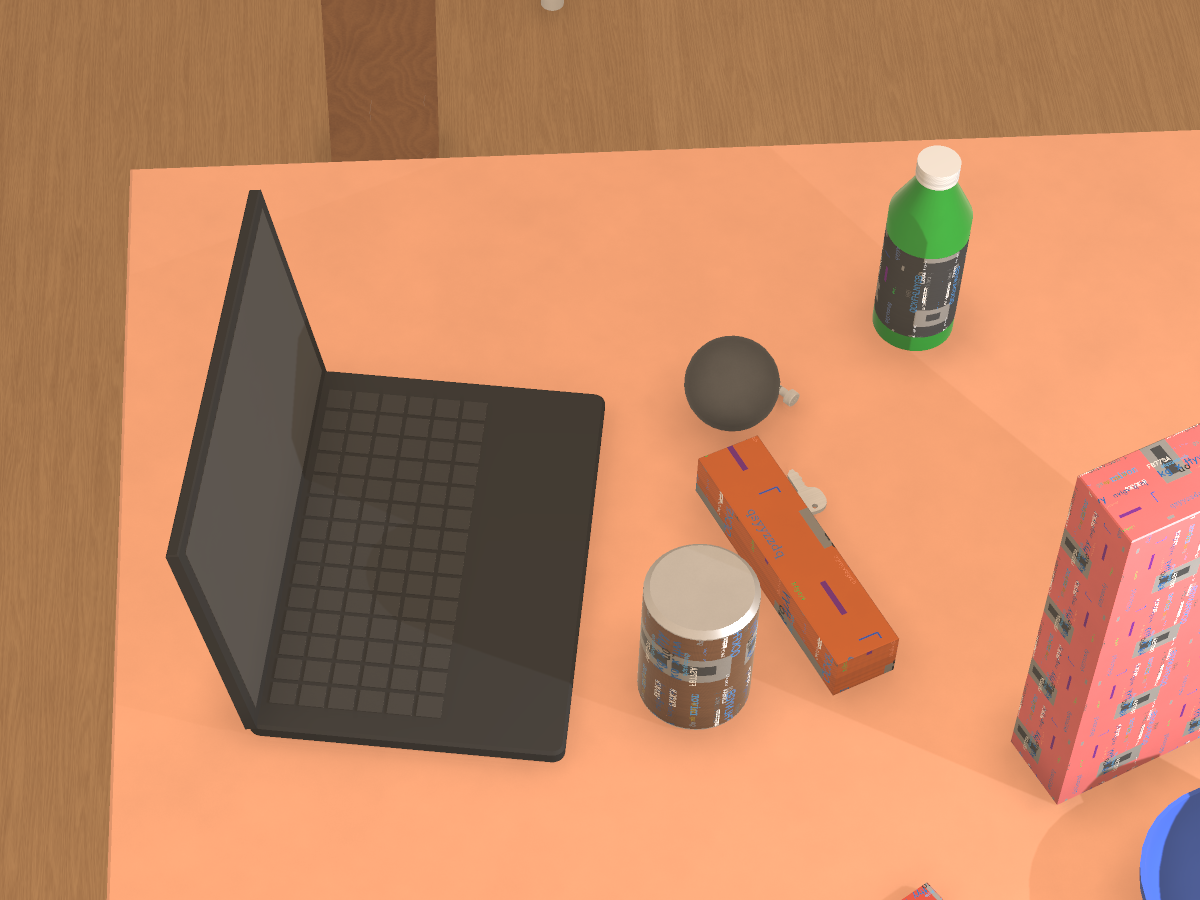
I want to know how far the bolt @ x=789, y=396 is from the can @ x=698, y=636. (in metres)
0.30
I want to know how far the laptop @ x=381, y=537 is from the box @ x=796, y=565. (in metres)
0.28
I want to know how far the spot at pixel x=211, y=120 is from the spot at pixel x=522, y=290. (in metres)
1.36
